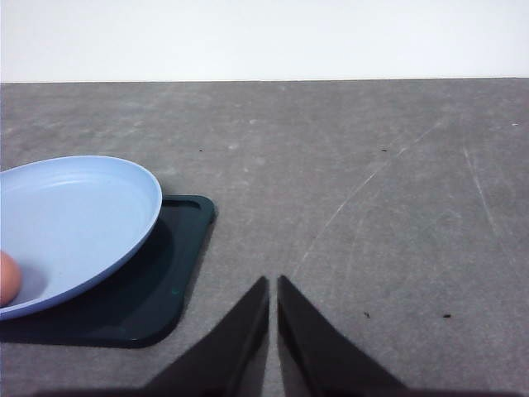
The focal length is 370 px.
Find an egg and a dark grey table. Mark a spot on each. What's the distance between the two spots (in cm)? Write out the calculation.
Egg: at (7, 279), depth ≈ 25.1 cm
Dark grey table: at (372, 190), depth ≈ 38.1 cm
Difference across the image ≈ 28.6 cm
Depth difference = 38.1 − 25.1 = 13.0 cm
Distance = √(difference across the image² + depth difference²) = √(28.6² + 13.0²) = 31.4 cm
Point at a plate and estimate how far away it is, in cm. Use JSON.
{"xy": [75, 214], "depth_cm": 34.4}
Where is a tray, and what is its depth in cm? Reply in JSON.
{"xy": [141, 314], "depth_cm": 25.2}
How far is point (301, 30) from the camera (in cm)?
64.9
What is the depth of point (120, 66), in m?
0.703
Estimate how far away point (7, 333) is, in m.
0.242
